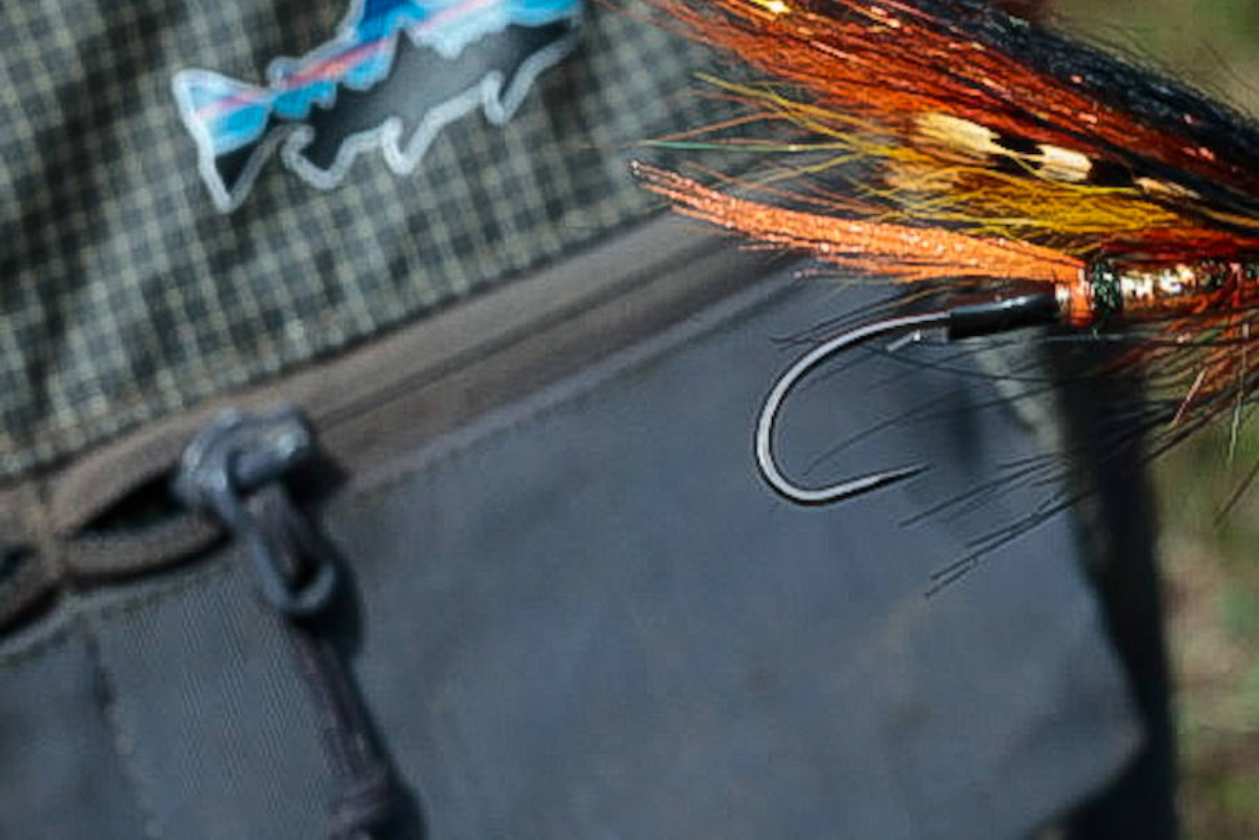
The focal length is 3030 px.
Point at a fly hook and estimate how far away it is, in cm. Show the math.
Location: (904, 335)
Edge pixels: (759, 468), (1050, 289)
Apparent span = √((1050 - 759)² + (468 - 289)²) = 342 px
True span ≈ 2.2 cm
Depth = focal length · true span / apparent span = 3030 · 2.2 / 342 = 19.5 cm
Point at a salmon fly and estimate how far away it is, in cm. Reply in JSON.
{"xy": [957, 147], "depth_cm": 20.1}
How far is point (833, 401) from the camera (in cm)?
22.0
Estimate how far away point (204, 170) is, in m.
0.212
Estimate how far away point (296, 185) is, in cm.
21.4
